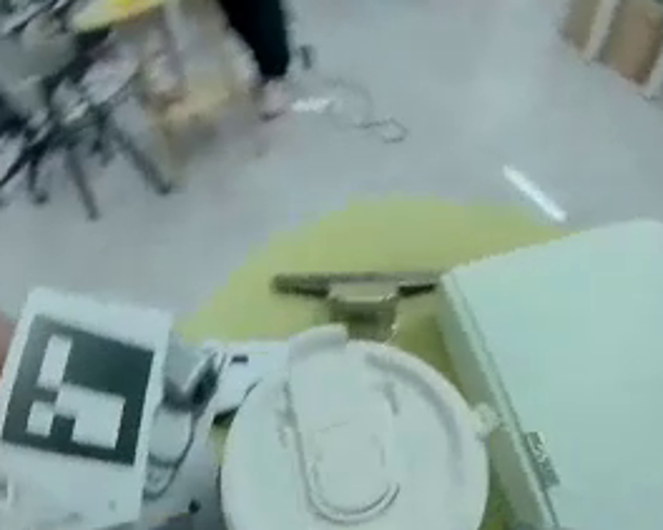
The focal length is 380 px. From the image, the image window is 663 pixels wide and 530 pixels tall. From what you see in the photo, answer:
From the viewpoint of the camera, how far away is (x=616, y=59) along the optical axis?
1.991 meters

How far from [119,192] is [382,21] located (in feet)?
6.804

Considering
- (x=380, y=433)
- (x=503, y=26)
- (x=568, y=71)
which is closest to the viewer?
(x=380, y=433)

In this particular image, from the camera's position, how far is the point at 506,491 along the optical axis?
23.3cm

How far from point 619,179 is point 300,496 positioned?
6.238 feet

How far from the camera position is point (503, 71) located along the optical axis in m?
1.994

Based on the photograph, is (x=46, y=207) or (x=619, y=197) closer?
(x=619, y=197)

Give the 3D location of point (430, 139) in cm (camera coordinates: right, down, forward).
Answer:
(42.8, -56.1, 163.6)

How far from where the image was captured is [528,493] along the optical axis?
20.0cm

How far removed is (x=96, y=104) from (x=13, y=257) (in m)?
0.897

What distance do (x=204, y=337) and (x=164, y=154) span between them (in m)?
1.405

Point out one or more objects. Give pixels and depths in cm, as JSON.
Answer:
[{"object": "lid", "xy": [357, 460], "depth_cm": 10.6}]

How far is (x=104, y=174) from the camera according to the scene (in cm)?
176.0

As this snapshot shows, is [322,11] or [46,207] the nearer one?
[46,207]

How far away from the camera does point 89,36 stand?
68.96 inches

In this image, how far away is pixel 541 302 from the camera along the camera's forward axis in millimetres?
267

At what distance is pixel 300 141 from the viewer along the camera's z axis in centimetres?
169.4

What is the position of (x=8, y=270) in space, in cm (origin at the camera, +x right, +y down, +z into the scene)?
(-150.2, -4.0, 148.9)
